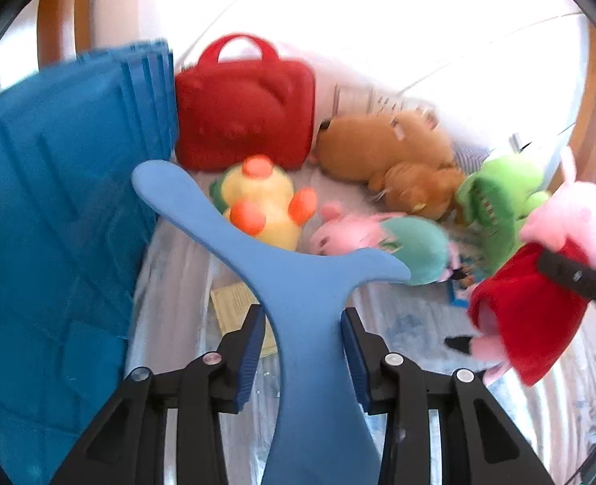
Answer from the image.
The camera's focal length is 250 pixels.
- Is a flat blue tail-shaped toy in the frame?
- yes
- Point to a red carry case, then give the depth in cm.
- [246, 108], 38.0 centimetres
